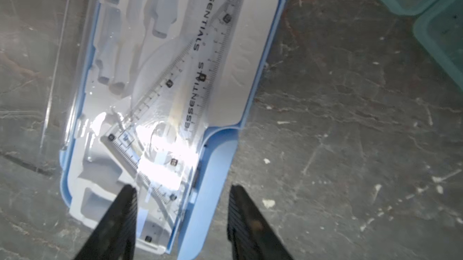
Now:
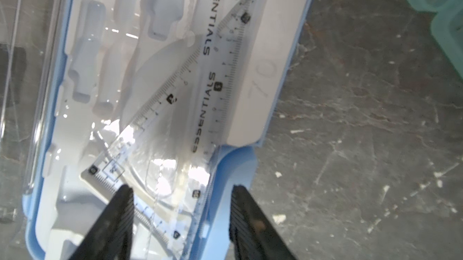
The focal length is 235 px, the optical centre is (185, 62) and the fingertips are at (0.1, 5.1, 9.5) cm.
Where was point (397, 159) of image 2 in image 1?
[389, 159]
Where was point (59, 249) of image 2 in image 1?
[82, 194]
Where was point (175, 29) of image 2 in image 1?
[172, 29]
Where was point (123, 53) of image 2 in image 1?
[133, 46]
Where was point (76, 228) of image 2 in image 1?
[94, 179]
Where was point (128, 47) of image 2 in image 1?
[136, 42]
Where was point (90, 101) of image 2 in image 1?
[109, 82]
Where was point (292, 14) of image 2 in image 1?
[265, 18]
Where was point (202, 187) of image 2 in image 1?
[193, 160]
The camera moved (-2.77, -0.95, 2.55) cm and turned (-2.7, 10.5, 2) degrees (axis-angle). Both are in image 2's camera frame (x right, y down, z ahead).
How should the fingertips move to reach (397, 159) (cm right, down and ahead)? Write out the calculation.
Same point in image 1: (389, 159)
Lens distortion: small
Corrected for the turn = (389, 159) rotated by (2.7, -10.5, -2) degrees = (323, 130)
Parallax in x = 323 - 397 = -74 px
Pixels from centre = 323 - 185 = 138 px
Depth = (focal length * move right - pixels from centre * move ahead) / parallax = (235 * (-2.77) - 138 * 2.55) / (-74) = (-650.95 - 351.9) / (-74) = -1002.85 / (-74) = 13.6 cm
Right of the camera ~ 12.4 cm
Down from the camera ~ 5.3 cm
Offset = (right, down, depth) - fingertips = (12.4, 5.3, 13.6) - (0.1, 5.1, 9.5) = (12.3, 0.2, 4.1) cm
Between the fingers? no
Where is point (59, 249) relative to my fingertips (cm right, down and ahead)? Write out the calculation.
Same point in image 1: (82, 194)
Lens distortion: small
Corrected for the turn = (82, 194) rotated by (2.7, -10.5, -2) degrees = (34, 197)
Parallax in y = 197 - 249 = -52 px
Pixels from centre = 197 - 62 = 135 px
Depth = (focal length * move down - pixels from centre * move ahead) / parallax = (235 * (-0.95) - 135 * 2.55) / (-52) = (-223.25 - 344.25) / (-52) = -567.5 / (-52) = 10.9 cm
Right of the camera ~ -5.9 cm
Down from the camera ~ 8.1 cm
Offset = (right, down, depth) - fingertips = (-5.9, 8.1, 10.9) - (0.1, 5.1, 9.5) = (-6.0, 3.0, 1.4) cm
Between the fingers? no
